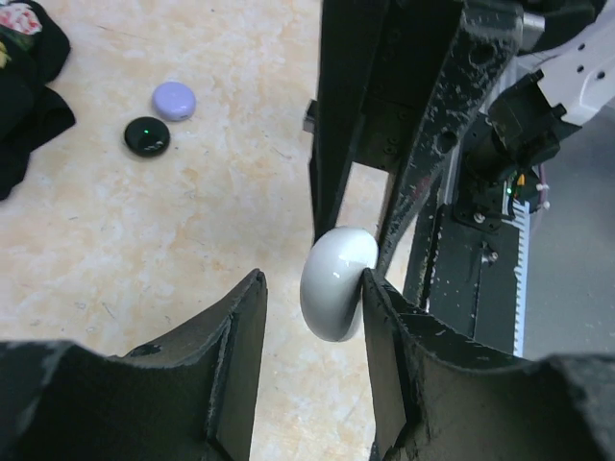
Input: Determine the distance from pixel (529, 130) to pixel (288, 140).
(A) 6 in (B) 11 in (C) 3 in (D) 2 in
Output: (B) 11 in
Input: Guess how far pixel (469, 206) is from the lens.
(A) 9 in (B) 5 in (C) 40 in (D) 19 in
Output: (D) 19 in
Input: how far away is pixel (288, 140) from the camera in this shot
(A) 9 in (B) 19 in (C) 7 in (D) 13 in
Output: (B) 19 in
Input: Quick one: depth of pixel (295, 230)?
(A) 17 in (B) 9 in
Output: (A) 17 in
Input: Please identify which of pixel (466, 224) and pixel (83, 119) is nearest the camera.
(A) pixel (83, 119) (B) pixel (466, 224)
Output: (A) pixel (83, 119)
Input: Give me the depth of pixel (529, 130).
(A) 4 in (B) 16 in (C) 8 in
Output: (B) 16 in
Input: What's the camera's distance to pixel (518, 332)?
(A) 57 in (B) 32 in (C) 17 in
Output: (C) 17 in
